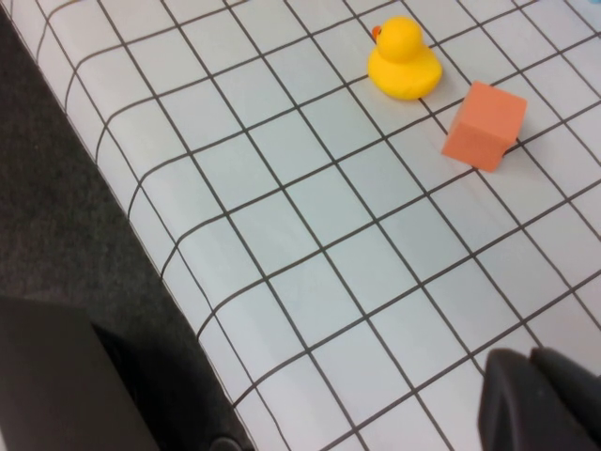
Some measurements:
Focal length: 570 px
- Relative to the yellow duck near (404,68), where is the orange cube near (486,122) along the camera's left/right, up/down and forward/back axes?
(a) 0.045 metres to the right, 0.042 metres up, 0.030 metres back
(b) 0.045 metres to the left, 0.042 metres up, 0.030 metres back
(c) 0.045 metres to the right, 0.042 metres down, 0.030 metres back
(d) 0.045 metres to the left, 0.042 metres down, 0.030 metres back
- c
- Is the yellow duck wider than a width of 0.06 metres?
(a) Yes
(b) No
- b
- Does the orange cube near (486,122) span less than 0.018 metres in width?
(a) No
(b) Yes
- a
